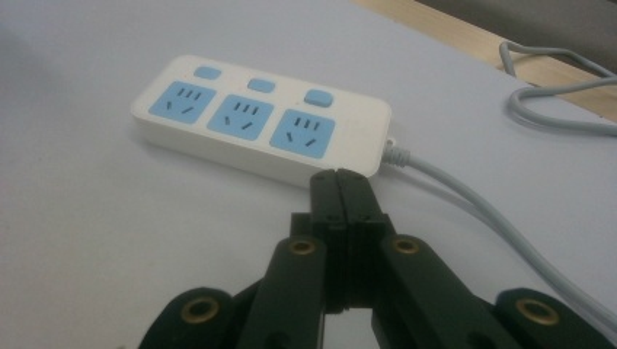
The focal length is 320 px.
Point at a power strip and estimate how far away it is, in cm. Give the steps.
Position in the image: (275, 125)
Edges: (141, 96), (382, 152)
Size in pixels = √((382 − 141)² + (152 − 96)²) = 247 px
Physical size ≈ 16.4 cm
Distance from the camera = focal length × physical size / size in pixels = 320 × 16.4 / 247 = 21.2 cm
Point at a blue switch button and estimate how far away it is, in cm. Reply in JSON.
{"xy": [317, 98], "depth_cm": 21.4}
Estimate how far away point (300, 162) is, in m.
0.19
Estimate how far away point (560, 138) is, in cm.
24.7
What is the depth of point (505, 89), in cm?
27.8
